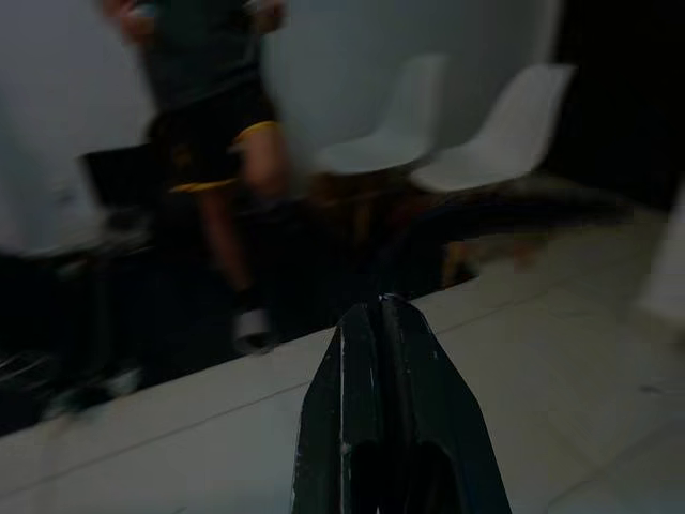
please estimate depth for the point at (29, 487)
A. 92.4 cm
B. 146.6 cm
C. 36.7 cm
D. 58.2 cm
A
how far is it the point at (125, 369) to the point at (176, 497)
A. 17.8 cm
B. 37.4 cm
B
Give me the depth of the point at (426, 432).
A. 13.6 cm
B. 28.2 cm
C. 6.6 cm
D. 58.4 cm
C
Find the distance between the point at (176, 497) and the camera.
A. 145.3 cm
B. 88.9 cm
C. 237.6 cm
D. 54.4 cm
B
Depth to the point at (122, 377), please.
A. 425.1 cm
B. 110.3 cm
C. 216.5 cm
B
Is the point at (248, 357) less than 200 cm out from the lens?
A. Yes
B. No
A
